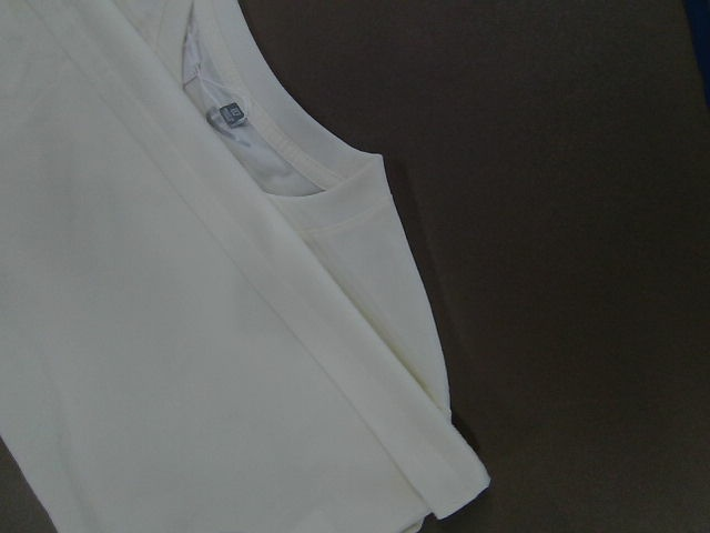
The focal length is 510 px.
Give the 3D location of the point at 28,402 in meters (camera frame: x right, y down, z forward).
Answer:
(-0.241, 0.101, 0.375)

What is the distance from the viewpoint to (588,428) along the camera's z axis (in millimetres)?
252

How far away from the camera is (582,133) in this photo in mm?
248

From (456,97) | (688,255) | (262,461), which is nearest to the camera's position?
(688,255)

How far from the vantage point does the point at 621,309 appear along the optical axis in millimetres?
245

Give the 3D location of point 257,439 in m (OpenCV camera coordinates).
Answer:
(-0.060, 0.106, 0.311)

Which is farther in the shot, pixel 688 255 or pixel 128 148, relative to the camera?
pixel 128 148

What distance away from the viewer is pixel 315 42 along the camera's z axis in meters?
0.29

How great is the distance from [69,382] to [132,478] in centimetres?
8.1

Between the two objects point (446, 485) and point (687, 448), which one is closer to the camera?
point (687, 448)

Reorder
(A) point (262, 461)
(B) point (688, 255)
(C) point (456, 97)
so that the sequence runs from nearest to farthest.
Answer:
1. (B) point (688, 255)
2. (C) point (456, 97)
3. (A) point (262, 461)

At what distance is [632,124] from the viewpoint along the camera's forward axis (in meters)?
0.24

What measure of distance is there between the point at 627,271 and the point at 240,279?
0.692 feet

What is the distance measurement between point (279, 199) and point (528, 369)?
167mm

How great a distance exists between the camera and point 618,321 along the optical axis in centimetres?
24.6

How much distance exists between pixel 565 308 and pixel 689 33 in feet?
0.45

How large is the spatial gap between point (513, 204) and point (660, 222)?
2.63 inches

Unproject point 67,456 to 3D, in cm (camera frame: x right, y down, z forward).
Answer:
(-20.5, 13.6, 36.3)

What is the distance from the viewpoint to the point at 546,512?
0.26 meters

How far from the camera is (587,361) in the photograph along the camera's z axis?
0.823ft

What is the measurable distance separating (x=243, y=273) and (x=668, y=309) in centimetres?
22.6

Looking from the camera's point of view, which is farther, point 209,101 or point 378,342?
point 209,101

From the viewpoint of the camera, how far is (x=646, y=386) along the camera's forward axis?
243 millimetres
